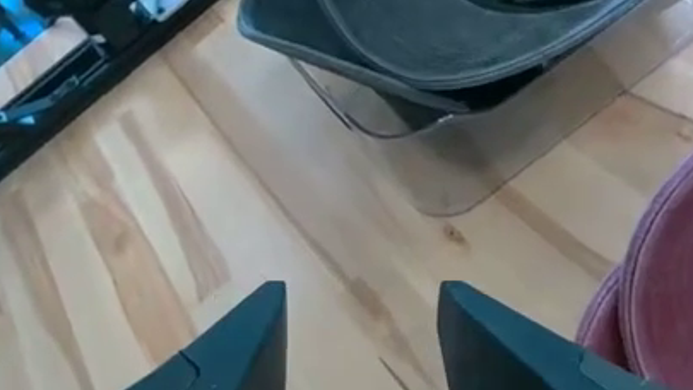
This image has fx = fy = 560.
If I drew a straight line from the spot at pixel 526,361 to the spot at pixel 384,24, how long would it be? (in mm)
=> about 270 millimetres
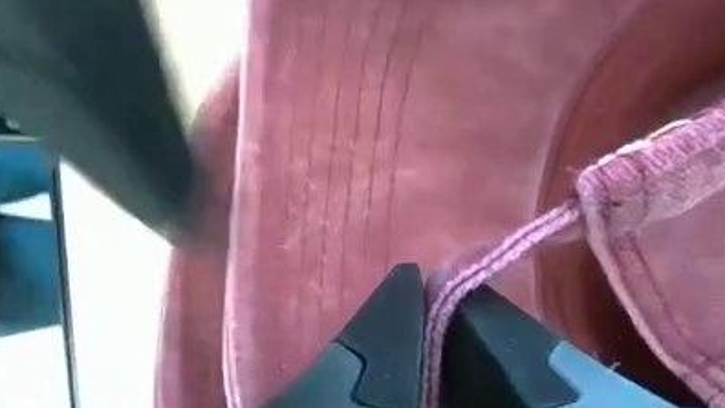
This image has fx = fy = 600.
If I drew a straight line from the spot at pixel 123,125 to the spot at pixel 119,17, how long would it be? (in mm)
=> about 14 millimetres
